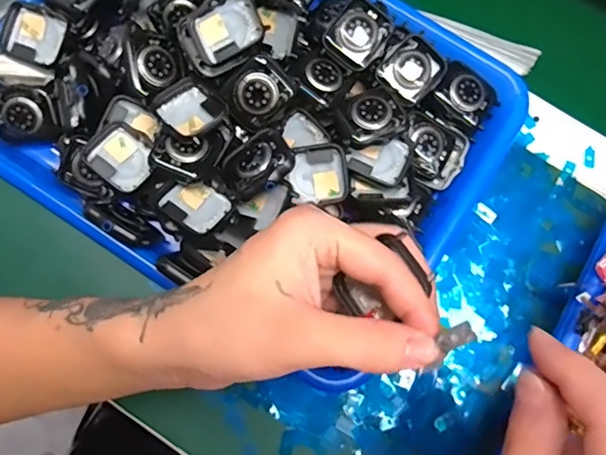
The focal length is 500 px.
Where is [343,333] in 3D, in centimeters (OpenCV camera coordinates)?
(1.6, 4.1, 19.0)

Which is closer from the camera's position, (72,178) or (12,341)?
(12,341)

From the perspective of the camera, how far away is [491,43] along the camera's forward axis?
1.184 feet

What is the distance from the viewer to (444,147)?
1.094 ft

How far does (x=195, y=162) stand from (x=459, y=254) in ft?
0.61

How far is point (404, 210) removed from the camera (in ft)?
1.07

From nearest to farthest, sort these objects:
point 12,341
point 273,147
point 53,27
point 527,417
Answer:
point 527,417 < point 12,341 < point 273,147 < point 53,27

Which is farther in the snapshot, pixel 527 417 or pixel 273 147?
pixel 273 147

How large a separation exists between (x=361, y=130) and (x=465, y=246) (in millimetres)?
111

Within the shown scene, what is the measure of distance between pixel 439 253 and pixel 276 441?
0.16 metres

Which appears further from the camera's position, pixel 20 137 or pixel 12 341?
pixel 20 137

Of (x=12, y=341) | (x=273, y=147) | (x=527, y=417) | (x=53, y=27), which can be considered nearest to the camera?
(x=527, y=417)

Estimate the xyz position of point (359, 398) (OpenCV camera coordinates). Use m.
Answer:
(0.037, 0.111, 0.323)

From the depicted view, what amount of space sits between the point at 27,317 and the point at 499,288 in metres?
0.29

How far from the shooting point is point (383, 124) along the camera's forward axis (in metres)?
0.31

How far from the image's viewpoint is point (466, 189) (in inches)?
12.77

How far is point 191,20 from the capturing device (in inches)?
12.09

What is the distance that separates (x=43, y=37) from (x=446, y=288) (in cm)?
32.0

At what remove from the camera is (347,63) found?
0.33 m

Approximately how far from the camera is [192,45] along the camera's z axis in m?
0.31

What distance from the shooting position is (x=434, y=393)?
322 mm

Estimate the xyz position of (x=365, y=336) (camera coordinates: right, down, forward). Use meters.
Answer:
(0.024, 0.042, 0.192)

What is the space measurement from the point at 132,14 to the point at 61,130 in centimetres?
9.1
